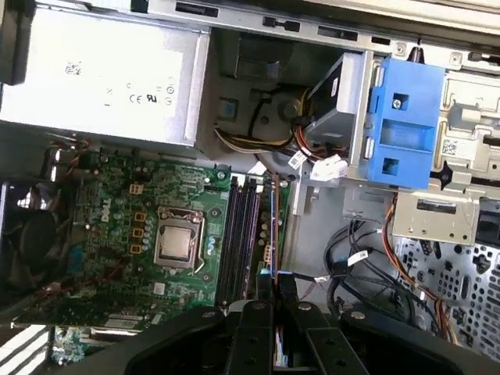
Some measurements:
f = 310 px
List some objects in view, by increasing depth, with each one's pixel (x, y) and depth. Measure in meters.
blue plastic bracket: [403, 117]; 0.202 m
black cooling fan: [35, 216]; 0.242 m
green motherboard: [148, 253]; 0.351 m
black cable bundle: [338, 271]; 0.355 m

